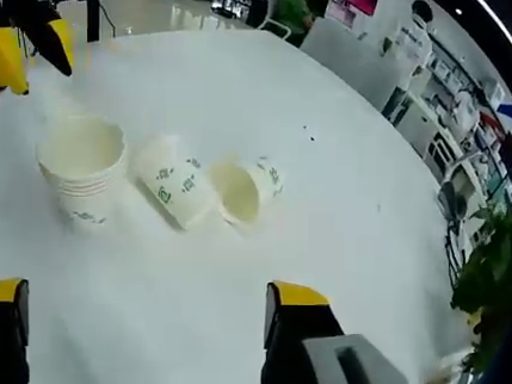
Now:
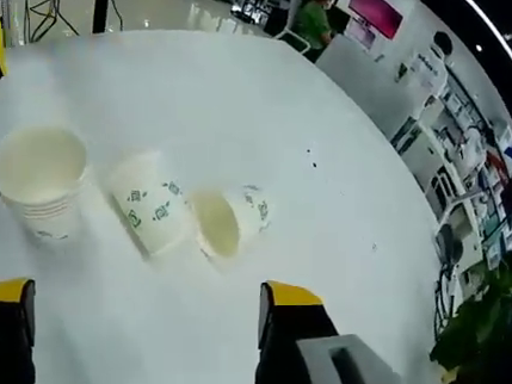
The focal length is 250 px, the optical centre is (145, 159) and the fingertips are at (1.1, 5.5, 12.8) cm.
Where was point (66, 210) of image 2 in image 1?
[104, 188]
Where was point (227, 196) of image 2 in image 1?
[245, 166]
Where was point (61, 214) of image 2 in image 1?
[103, 189]
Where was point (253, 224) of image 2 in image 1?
[268, 189]
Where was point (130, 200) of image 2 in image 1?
[159, 178]
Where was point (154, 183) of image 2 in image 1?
[178, 161]
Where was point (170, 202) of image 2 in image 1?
[194, 175]
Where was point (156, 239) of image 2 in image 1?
[186, 209]
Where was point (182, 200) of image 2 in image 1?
[203, 174]
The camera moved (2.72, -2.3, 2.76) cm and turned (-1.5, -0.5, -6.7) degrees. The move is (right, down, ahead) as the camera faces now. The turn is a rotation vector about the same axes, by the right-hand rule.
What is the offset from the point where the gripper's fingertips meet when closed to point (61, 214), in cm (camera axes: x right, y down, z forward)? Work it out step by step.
Same point in image 1: (103, 189)
Lens distortion: too large to triangulate
Depth by eye ≈ 17.2 cm
Right of the camera ≈ -6.1 cm
Down from the camera ≈ 4.0 cm
Offset = (right, down, depth) − fingertips = (-6.1, 4.0, 17.2) − (1.1, 5.5, 12.8) = (-7.2, -1.5, 4.4) cm
If I closed now, would that point be between the fingertips? no
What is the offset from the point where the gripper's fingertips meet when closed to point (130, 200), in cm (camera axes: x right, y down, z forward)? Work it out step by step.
Same point in image 1: (159, 178)
Lens distortion: small
Corrected for the turn = (159, 178) rotated by (1.5, 0.5, 6.7) degrees = (159, 173)
Shift in x = 159 − 130 = 29 px
Pixels from centre = 159 − 145 = 14 px
Depth = (focal length × move right − pixels from centre × move ahead) / shift = (250 × 2.72 − 14 × 2.76) / 29 = (680 − 38.64) / 29 = 641.36 / 29 = 22.1 cm
Right of the camera = (x − centre x) × depth / focal length = (130 − 145) × 22.1 / 250 = -1.3 cm
Down from the camera = (y − centre y) × depth / focal length = (200 − 159) × 22.1 / 250 = 3.6 cm
Offset = (right, down, depth) − fingertips = (-1.3, 3.6, 22.1) − (1.1, 5.5, 12.8) = (-2.4, -1.9, 9.3) cm
If I closed now, would that point be between the fingertips? no
